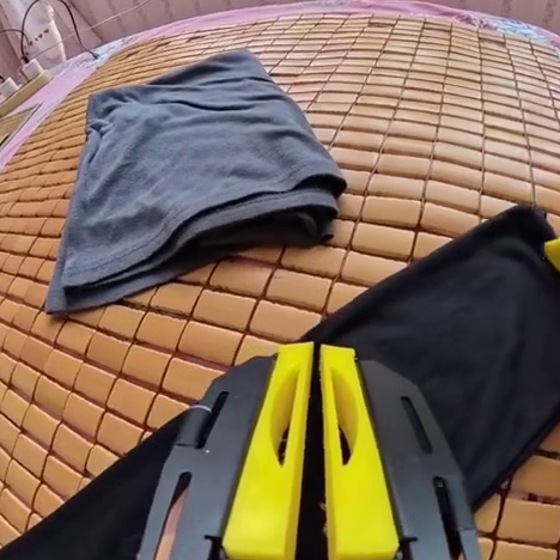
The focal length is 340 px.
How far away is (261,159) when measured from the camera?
0.290 meters

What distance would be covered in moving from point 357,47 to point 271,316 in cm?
44.0

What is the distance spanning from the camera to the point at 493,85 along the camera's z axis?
13.15 inches

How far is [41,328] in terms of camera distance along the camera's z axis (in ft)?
0.941

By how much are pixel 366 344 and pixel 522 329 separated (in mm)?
104

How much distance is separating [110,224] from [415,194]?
27.4 centimetres

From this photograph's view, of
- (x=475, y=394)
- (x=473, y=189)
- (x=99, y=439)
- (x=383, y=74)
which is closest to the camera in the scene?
(x=475, y=394)

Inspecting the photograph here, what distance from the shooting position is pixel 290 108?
326mm

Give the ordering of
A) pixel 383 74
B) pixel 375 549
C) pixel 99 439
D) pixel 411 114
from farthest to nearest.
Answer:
pixel 383 74 > pixel 411 114 > pixel 99 439 > pixel 375 549

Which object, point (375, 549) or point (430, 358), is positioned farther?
point (430, 358)

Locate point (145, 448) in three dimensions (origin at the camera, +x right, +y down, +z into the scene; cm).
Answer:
(-9.3, 10.7, 19.6)

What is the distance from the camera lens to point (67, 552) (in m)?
0.165

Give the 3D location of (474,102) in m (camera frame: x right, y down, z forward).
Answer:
(0.208, -0.210, 0.317)

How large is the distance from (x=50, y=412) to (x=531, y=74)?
0.679 meters

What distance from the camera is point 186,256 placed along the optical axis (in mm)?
271

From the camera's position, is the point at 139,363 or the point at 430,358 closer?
the point at 430,358

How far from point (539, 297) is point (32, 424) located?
16.36 inches

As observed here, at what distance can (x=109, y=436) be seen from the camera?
0.696ft

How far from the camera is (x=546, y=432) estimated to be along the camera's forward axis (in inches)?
5.62

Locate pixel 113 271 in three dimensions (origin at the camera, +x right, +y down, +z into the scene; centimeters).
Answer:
(-14.5, -1.2, 27.8)

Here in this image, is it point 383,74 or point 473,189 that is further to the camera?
point 383,74

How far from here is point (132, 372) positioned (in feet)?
0.766

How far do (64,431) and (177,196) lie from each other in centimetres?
21.8
